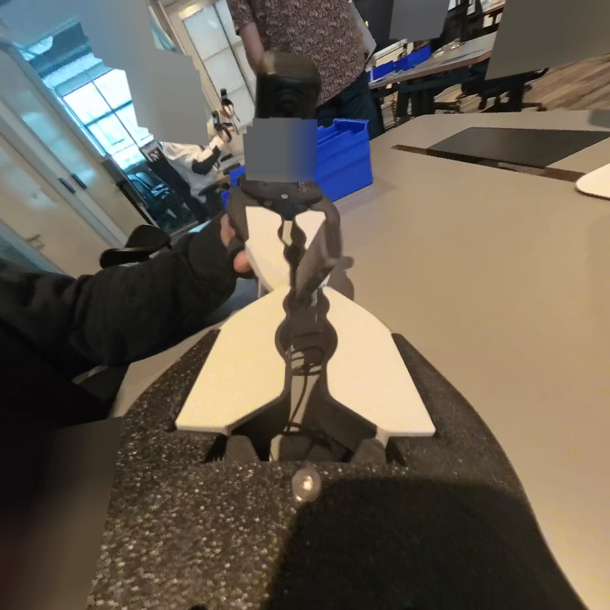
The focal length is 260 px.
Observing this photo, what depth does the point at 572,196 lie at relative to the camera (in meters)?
0.266

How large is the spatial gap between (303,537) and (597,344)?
221 mm

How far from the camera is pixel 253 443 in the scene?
0.071 metres

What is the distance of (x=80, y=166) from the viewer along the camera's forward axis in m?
2.958

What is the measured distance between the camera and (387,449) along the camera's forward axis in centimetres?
6.2

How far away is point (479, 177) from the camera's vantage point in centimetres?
36.1

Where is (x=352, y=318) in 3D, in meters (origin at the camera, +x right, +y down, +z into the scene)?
(0.019, 0.005, 0.099)

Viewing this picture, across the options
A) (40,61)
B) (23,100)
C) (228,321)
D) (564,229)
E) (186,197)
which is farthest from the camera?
(40,61)

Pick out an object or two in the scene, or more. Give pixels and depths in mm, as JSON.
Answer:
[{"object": "black mat", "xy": [515, 148], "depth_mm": 384}, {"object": "dark usb plug", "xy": [310, 287], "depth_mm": 137}, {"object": "hub", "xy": [313, 260], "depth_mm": 123}]

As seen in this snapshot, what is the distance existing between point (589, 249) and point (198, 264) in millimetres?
372

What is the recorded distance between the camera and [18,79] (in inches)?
105.10

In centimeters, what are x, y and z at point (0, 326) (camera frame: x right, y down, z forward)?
(-32.8, 2.3, 27.6)

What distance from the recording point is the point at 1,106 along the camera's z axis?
217.5cm

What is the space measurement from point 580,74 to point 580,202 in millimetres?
4196

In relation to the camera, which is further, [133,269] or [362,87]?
[362,87]

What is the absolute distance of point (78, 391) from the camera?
0.987 feet

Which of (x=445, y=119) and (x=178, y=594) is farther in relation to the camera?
(x=445, y=119)

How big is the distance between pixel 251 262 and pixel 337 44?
139.6 centimetres
